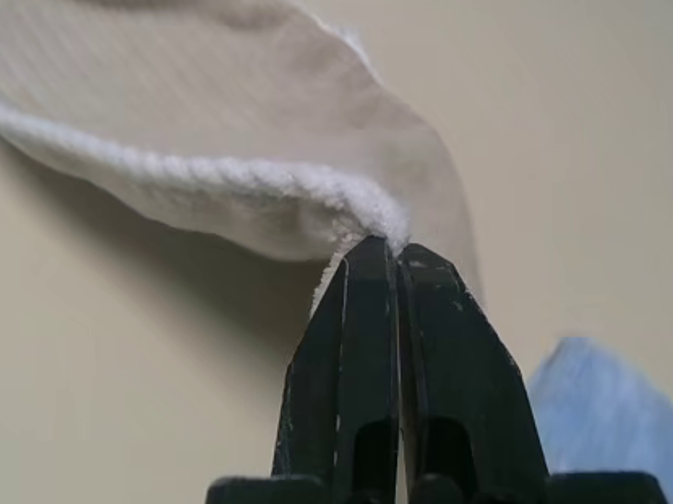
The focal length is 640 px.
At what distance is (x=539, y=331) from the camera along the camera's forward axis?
0.320m

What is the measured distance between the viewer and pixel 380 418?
8.2 cm

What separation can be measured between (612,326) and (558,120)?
16.9 cm

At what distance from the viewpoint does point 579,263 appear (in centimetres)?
36.1

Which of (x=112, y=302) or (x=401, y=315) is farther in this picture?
(x=112, y=302)

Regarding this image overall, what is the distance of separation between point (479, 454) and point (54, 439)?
18.6 centimetres

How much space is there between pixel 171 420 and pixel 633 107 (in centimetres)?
42.3

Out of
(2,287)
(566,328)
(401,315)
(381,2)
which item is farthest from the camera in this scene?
(381,2)

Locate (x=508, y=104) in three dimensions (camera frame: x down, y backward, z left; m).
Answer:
(-0.102, -0.438, -0.119)

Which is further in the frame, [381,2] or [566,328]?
[381,2]

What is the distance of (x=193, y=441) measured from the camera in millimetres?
234

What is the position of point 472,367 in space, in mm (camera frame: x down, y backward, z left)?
(16, -90, -19)

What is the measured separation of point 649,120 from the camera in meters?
0.485

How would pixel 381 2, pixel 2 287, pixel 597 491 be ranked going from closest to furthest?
pixel 597 491 → pixel 2 287 → pixel 381 2

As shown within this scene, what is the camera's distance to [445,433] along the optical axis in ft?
0.272

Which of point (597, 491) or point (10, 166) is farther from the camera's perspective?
point (10, 166)

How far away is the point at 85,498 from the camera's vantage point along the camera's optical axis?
0.694ft

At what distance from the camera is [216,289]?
0.900 ft

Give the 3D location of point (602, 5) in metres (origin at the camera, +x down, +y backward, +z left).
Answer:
(-0.233, -0.588, -0.251)

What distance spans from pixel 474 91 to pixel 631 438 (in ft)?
0.855

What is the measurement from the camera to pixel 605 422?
9.78 inches

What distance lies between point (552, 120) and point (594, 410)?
24.8 centimetres

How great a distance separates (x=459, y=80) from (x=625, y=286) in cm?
17.5
